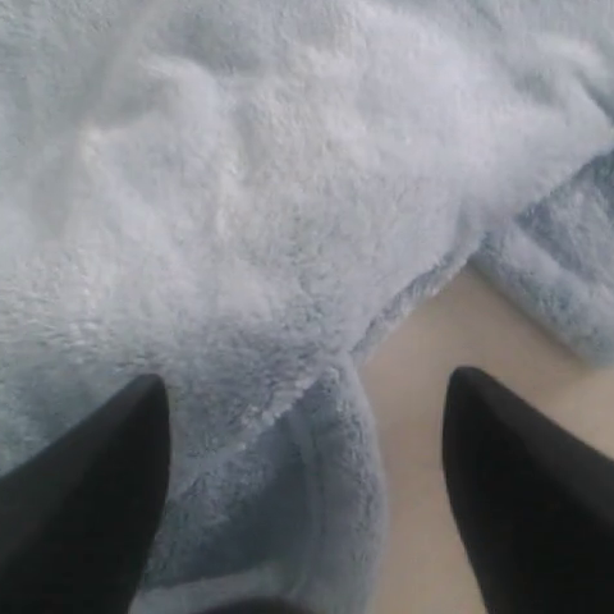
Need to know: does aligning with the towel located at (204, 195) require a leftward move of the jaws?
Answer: Yep
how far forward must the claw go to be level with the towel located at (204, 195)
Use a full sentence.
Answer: In the gripper's forward direction, the gap from the tips to the towel located at (204, 195) measures 4.8 cm.
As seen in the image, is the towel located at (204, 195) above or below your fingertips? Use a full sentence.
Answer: The towel located at (204, 195) appears above the fingertips in the image.
